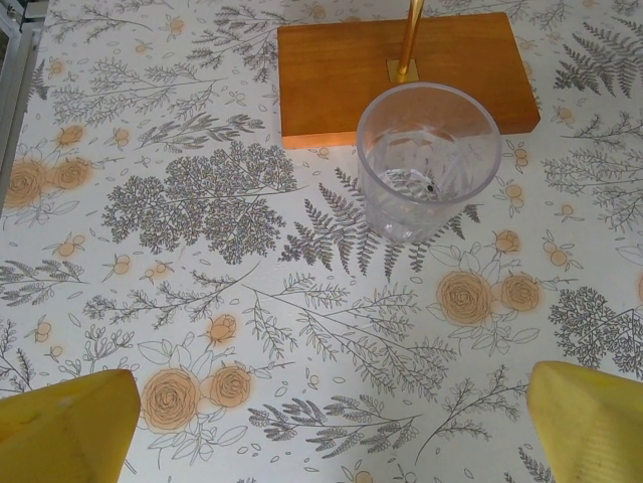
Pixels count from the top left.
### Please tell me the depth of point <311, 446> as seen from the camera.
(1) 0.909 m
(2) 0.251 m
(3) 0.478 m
(2)

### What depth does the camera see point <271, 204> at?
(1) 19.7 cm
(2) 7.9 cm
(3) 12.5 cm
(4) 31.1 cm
(4)

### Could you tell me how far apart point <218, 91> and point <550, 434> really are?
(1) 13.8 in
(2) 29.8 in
(1)

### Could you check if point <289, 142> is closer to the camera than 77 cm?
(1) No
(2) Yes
(2)

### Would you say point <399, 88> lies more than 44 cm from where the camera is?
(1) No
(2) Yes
(1)

